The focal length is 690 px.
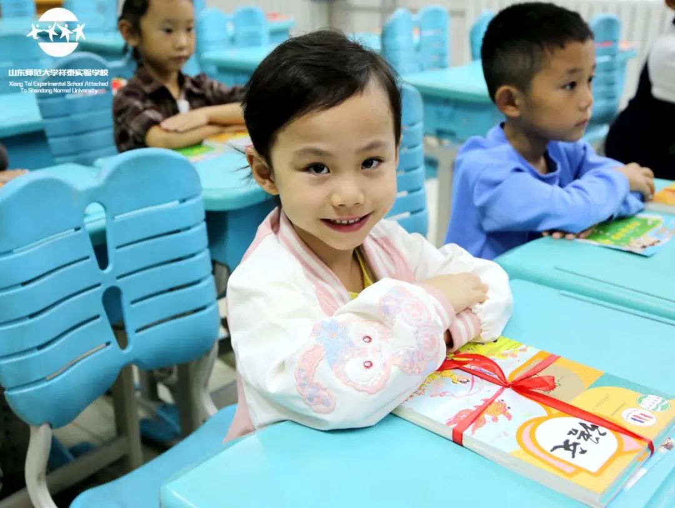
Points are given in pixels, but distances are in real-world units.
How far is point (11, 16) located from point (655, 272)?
4.28 meters

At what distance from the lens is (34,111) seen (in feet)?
7.41

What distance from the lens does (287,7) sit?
654 cm

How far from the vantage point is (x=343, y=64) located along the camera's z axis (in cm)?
84

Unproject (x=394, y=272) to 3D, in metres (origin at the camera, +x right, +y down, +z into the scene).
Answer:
(0.09, 0.03, 1.04)

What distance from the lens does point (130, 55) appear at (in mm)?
2289

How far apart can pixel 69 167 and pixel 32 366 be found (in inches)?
35.5

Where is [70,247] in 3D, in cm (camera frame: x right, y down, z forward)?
(-41, -1, 107)

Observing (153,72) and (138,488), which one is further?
(153,72)

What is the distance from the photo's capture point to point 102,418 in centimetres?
196

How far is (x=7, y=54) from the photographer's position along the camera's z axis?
2211 mm

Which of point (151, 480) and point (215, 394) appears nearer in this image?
point (151, 480)

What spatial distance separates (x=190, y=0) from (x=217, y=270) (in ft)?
2.81

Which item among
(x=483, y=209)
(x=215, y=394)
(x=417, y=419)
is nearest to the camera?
(x=417, y=419)

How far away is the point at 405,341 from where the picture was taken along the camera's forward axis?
765 mm

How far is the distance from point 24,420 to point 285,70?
68 centimetres

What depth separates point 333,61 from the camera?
84 cm

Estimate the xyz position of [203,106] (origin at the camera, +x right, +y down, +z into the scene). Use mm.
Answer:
(-426, -469, 2182)

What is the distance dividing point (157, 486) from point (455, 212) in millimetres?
862

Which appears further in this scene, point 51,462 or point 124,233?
point 51,462

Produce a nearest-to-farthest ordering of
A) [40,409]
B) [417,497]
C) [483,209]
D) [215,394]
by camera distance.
[417,497]
[40,409]
[483,209]
[215,394]

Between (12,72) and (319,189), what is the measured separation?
1.45 m

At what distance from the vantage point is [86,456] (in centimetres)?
147
